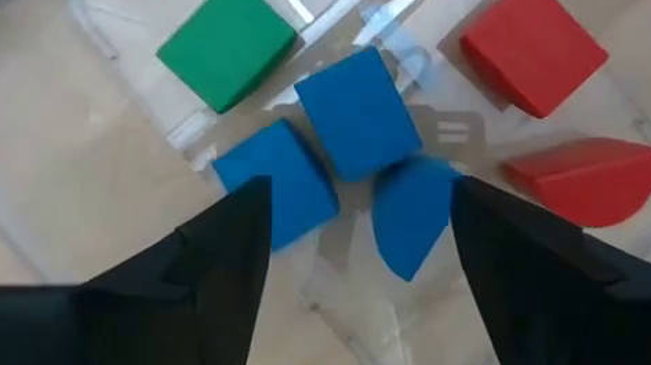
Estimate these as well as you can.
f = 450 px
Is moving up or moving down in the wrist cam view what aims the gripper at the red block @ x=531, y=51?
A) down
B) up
B) up
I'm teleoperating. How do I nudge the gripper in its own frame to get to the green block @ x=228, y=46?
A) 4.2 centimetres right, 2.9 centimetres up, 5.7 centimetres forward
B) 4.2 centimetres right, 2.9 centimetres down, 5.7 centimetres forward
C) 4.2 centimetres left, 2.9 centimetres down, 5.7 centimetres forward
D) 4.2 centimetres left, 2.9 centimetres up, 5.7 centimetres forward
D) 4.2 centimetres left, 2.9 centimetres up, 5.7 centimetres forward
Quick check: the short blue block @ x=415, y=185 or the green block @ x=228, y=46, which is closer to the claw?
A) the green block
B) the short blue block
B) the short blue block
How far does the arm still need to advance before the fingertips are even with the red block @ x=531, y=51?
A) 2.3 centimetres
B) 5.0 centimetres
B) 5.0 centimetres
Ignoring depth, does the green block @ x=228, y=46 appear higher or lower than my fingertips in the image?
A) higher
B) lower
A) higher
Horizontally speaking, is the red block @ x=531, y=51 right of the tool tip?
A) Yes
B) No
A) Yes
